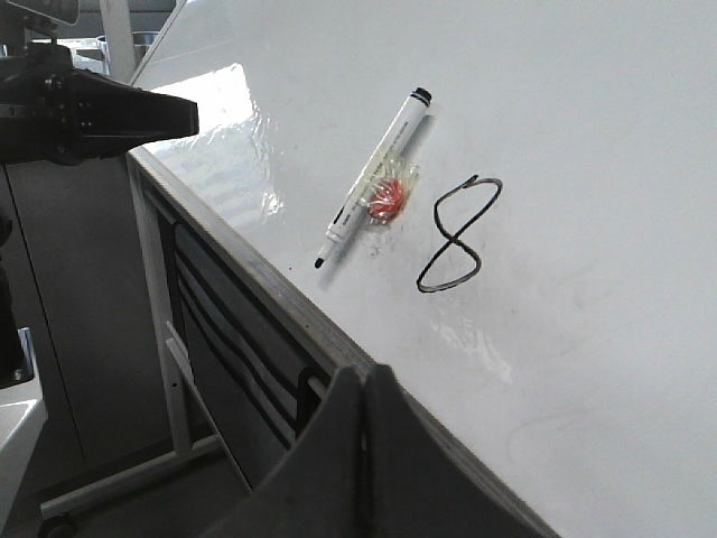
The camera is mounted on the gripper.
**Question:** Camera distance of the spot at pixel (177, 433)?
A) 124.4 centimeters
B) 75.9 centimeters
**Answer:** A) 124.4 centimeters

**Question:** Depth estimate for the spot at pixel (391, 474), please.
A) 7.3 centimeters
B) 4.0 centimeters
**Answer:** A) 7.3 centimeters

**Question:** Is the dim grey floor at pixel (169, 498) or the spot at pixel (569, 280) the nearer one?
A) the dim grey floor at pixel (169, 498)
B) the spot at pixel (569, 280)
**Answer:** B) the spot at pixel (569, 280)

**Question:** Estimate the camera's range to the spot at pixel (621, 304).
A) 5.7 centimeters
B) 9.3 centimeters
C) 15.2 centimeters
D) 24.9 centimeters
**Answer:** D) 24.9 centimeters

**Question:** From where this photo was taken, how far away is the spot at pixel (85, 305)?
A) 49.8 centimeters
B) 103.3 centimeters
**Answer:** B) 103.3 centimeters

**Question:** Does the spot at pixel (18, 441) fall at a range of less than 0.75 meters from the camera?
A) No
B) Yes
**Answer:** B) Yes

